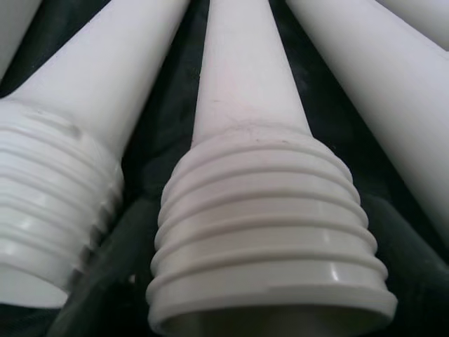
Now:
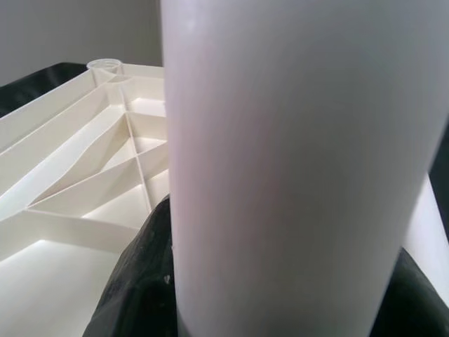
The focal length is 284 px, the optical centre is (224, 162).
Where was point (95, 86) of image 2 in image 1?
out of view
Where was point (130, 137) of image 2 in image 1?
out of view
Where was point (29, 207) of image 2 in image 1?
out of view
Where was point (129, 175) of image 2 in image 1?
out of view
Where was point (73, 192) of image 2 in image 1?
out of view
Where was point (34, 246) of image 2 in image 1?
out of view
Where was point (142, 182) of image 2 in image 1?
out of view
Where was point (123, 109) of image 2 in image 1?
out of view
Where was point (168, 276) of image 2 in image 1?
on the gripper
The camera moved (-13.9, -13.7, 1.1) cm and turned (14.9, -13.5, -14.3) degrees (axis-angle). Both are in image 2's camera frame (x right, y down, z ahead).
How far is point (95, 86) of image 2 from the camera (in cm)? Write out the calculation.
Match in image 1: out of view, so can't triangulate
Estimated depth ≈ 37.9 cm
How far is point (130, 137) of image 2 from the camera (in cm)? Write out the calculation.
Match in image 1: out of view, so can't triangulate
Estimated depth ≈ 28.2 cm
